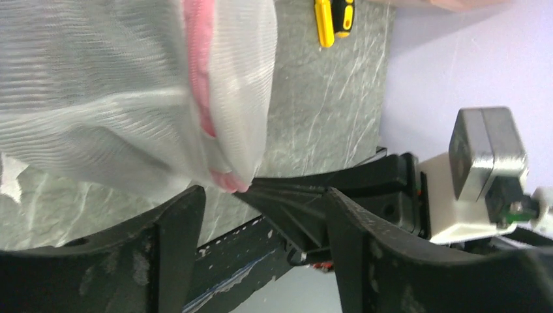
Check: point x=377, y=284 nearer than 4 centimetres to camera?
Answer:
No
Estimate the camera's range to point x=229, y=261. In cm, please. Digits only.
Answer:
34.6
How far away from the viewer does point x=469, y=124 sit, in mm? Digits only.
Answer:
149
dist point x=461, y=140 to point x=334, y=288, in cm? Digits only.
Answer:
58.0
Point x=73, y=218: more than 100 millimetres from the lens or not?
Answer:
Yes
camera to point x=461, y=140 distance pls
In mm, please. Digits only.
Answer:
155
